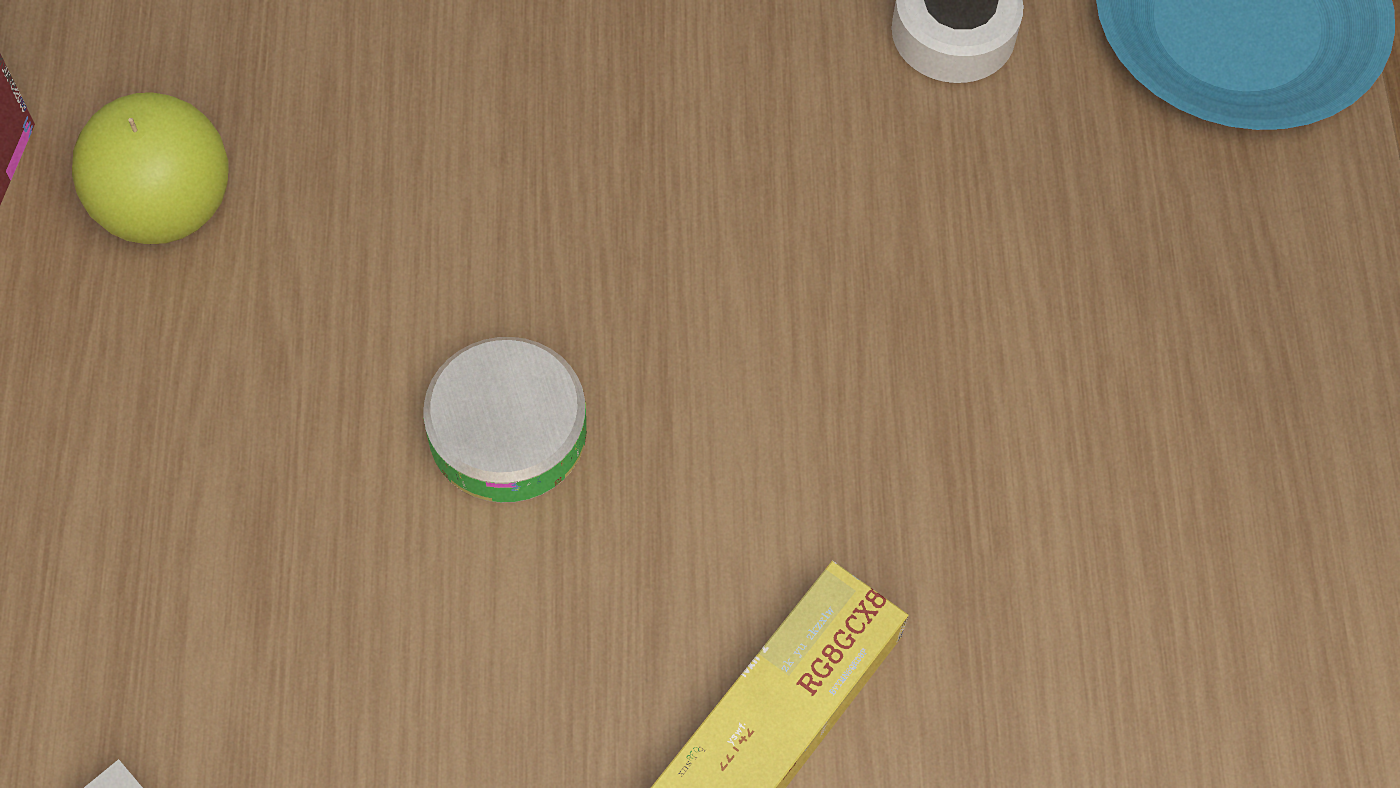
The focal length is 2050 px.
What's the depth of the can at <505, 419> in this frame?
42.1 inches
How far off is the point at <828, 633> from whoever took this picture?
40.2 inches
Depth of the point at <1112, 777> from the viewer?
40.5 inches
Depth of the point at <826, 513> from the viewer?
42.9 inches
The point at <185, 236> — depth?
44.6 inches
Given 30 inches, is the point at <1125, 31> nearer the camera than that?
no
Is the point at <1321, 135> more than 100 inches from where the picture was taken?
no
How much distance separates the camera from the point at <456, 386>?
42.4 inches
